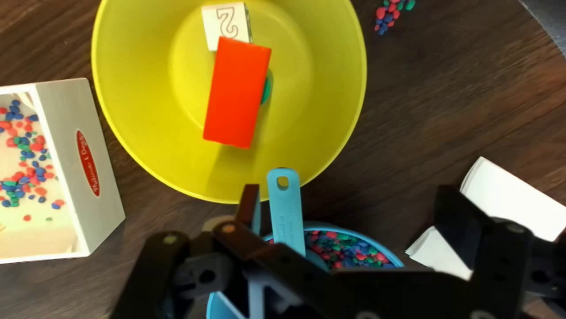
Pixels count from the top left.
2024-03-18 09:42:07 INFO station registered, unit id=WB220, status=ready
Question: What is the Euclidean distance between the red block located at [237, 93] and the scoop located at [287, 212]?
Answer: about 91 millimeters

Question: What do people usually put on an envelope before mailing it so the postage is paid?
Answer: A stamp

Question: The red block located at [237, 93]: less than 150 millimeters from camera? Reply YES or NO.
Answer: NO

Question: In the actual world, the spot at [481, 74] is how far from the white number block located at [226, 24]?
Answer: about 213 millimeters

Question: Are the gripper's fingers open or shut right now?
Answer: Open

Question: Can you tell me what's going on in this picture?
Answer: A dark robot gripper is near a blue scoop in a bowl of small colorful pieces, with a yellow bowl holding blocks and an open white box nearby on a dark wooden surface.

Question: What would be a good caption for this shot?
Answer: A robot gripper reaches in among colorful bowls and blocks on a wooden surface.

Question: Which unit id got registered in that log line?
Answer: WB220

